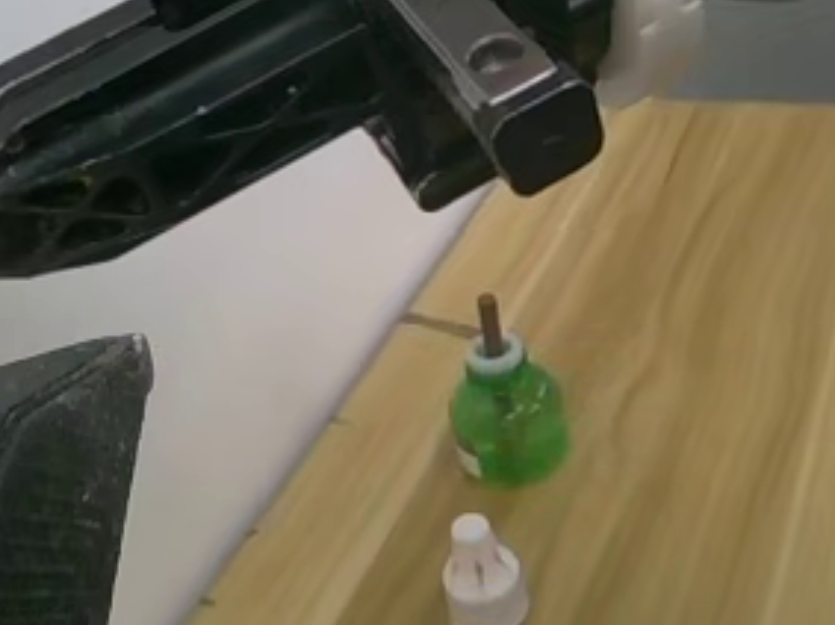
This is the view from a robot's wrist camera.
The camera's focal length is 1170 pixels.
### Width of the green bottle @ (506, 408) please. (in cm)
3.9 cm.

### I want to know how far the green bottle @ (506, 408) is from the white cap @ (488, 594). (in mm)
81 mm.

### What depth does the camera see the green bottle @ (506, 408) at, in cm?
44.1 cm.

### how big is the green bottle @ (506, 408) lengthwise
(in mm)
57 mm.

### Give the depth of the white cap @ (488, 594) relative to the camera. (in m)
0.382 m.

